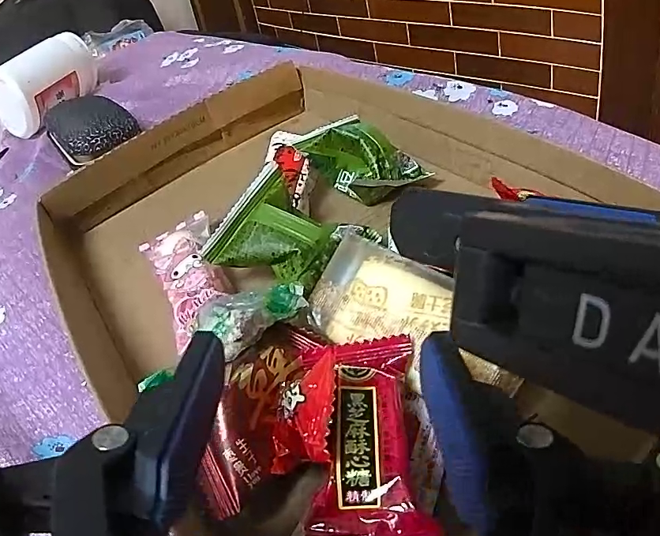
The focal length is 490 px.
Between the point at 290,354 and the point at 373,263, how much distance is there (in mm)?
44

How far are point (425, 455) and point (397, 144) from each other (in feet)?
0.654

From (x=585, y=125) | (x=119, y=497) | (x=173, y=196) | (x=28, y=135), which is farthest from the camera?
(x=28, y=135)

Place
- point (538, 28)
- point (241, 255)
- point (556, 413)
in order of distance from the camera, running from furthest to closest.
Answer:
point (538, 28) → point (241, 255) → point (556, 413)

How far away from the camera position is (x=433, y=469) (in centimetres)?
14.0

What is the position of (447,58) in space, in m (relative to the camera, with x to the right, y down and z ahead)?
(0.238, -0.414, 0.887)

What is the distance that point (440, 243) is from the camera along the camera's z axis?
117mm

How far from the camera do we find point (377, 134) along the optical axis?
240 mm

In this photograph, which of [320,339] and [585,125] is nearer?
[320,339]

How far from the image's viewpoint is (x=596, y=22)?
2.143 feet

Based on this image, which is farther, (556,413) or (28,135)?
(28,135)

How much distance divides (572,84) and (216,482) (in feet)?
2.877

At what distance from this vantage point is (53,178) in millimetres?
354

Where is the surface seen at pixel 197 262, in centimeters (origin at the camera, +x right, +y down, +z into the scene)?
(-5.8, -0.2, 20.7)

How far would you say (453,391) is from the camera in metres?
0.095

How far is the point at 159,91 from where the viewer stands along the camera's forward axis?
0.424 metres

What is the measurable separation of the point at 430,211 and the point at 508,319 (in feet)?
0.203

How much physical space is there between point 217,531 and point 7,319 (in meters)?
0.191

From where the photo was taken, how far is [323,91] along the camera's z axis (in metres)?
0.323

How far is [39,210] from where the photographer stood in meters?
0.248

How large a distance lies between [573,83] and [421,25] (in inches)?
12.76

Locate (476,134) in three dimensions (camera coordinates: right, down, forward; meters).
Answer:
(0.077, -0.068, 0.238)
